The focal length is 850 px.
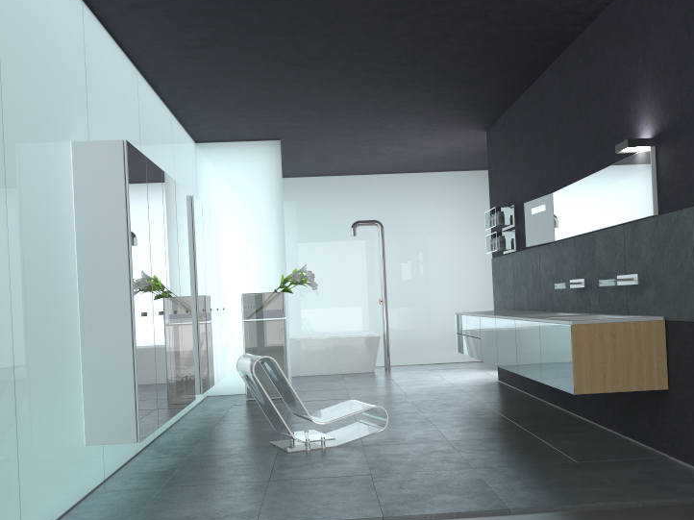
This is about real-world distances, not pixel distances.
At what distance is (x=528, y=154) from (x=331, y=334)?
716 centimetres

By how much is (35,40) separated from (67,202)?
113 centimetres

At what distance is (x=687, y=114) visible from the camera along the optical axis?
19.5 ft

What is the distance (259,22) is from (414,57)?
6.31ft

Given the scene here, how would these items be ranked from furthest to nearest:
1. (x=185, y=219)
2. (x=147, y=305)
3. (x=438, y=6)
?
(x=185, y=219), (x=438, y=6), (x=147, y=305)

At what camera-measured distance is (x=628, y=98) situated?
23.2ft

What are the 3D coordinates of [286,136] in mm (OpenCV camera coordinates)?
(-884, -1815, 12732)

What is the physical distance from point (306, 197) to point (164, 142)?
6594mm

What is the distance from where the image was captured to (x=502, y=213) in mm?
11297

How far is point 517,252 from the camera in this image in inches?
438

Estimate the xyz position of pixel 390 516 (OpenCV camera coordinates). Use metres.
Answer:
(0.26, 1.56, 5.10)

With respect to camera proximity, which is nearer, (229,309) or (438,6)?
(438,6)

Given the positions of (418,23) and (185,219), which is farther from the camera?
(185,219)

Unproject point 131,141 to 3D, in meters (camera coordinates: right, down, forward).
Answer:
(-2.08, -1.14, 8.38)

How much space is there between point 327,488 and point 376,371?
380 inches

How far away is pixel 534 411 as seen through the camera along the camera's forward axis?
30.4ft

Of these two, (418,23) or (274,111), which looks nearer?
(418,23)

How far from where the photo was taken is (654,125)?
654 centimetres

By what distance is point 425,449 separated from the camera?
288 inches

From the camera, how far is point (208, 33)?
7.82 meters

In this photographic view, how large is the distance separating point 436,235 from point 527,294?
614cm

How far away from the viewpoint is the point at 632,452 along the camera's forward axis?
6.69 metres

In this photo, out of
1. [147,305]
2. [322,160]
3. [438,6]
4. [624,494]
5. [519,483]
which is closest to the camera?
[624,494]
